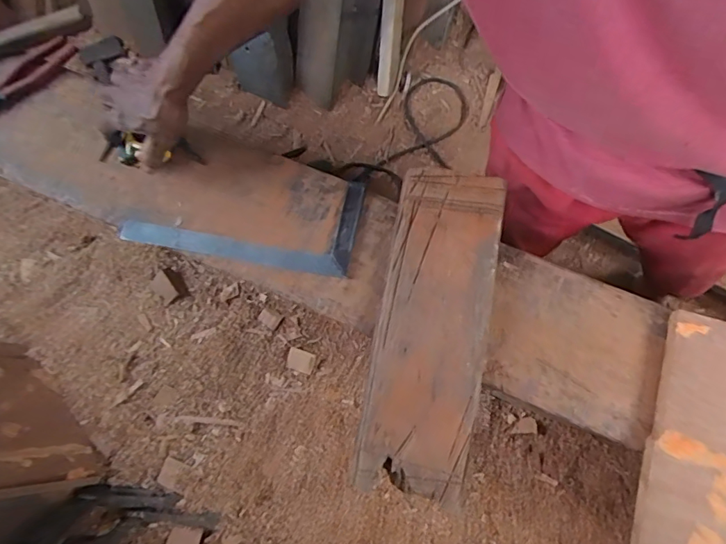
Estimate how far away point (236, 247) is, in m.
0.644
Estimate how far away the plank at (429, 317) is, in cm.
58.8
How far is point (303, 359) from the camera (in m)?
0.829
